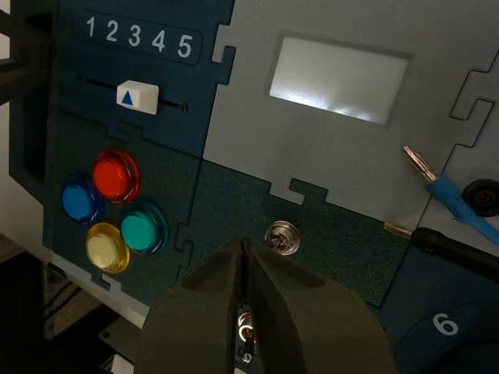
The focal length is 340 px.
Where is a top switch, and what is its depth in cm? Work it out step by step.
Pixel: (137, 95)
Endpoints: (117, 92), (157, 100)
Apparent size = sqrt((157 - 117)**2 + (100 - 92)**2) = 41 px
Physical size ~ 2.0 cm
Depth = focal length * physical size / apparent size = 340 * 2.0 / 41 = 16.6 cm
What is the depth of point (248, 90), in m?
0.15
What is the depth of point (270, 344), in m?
0.10
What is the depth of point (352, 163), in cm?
14.1
